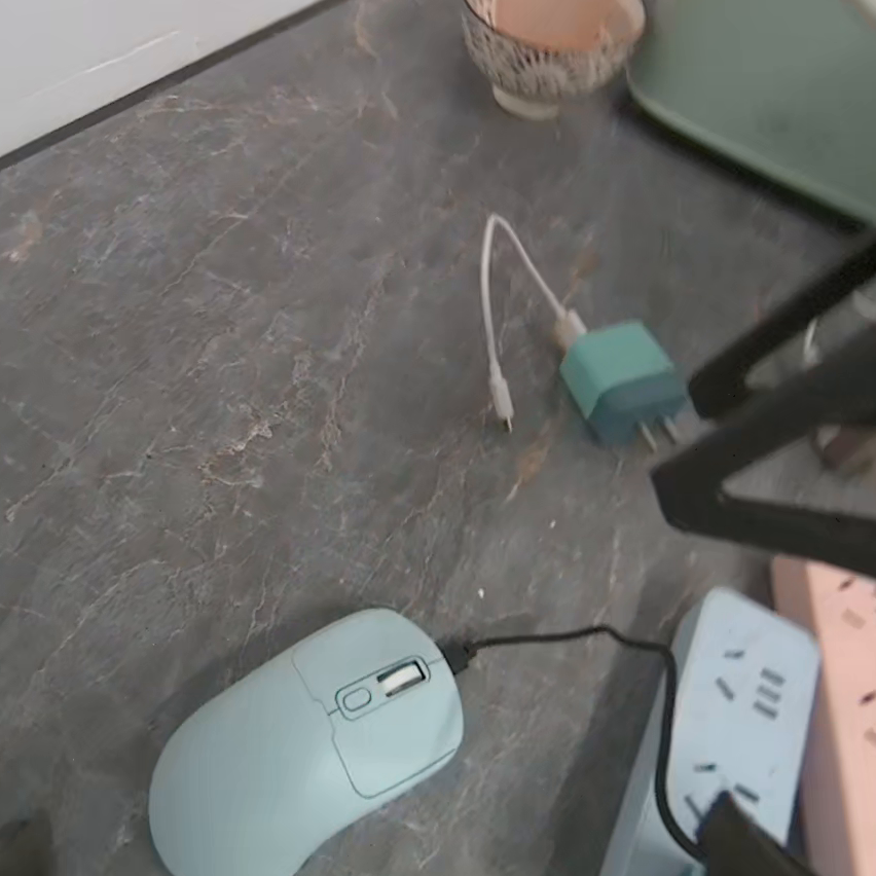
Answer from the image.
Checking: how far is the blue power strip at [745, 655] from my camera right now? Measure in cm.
approx. 24.9 cm
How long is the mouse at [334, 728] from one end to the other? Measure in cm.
approx. 10.7 cm
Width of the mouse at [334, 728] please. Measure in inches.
approx. 2.2 in
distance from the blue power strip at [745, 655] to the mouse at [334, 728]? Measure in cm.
approx. 14.9 cm
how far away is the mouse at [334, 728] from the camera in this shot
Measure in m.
approx. 0.220 m
